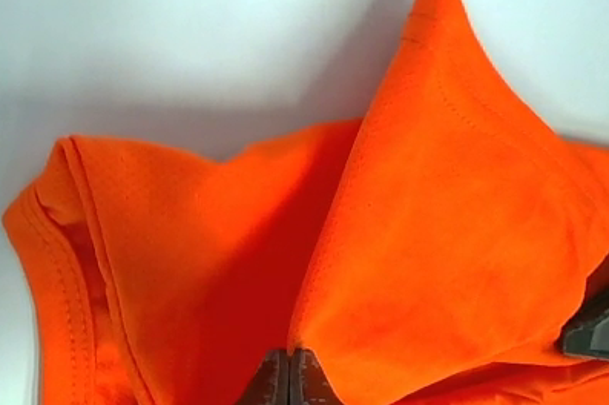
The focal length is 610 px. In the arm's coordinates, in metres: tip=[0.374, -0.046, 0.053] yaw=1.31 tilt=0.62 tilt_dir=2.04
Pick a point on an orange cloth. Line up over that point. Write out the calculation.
Orange cloth: at (421, 241)
Where the gripper would land: (241, 306)
Offset right in the picture ≈ 0.064 m
Offset up in the picture ≈ 0.005 m
Picture right, in the arm's axes = (cos(yaw), sin(yaw)) = (cos(1.31), sin(1.31)) = (0.258, 0.966)
Picture up, in the arm's axes = (-sin(yaw), cos(yaw)) = (-0.966, 0.258)
Move = offset right * picture right + offset up * picture up = 0.064 * (0.258, 0.966) + 0.005 * (-0.966, 0.258) = (0.012, 0.063) m
Goal = tip + move = (0.374, -0.046) + (0.012, 0.063) = (0.386, 0.017) m
Distance to move = sqrt(0.012^2 + 0.063^2) = 0.064 m
Lined up to begin with (within 0.02 m)? 0.064 >= 0.02, so no
